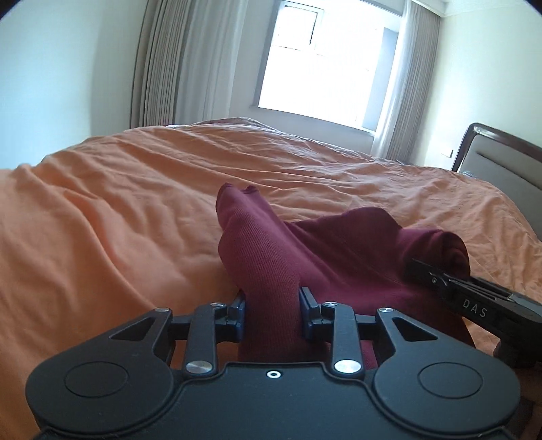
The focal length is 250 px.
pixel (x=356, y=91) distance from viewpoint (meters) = 2.8
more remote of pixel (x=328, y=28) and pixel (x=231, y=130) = pixel (x=328, y=28)
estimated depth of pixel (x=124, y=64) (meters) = 1.8
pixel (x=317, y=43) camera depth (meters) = 2.5
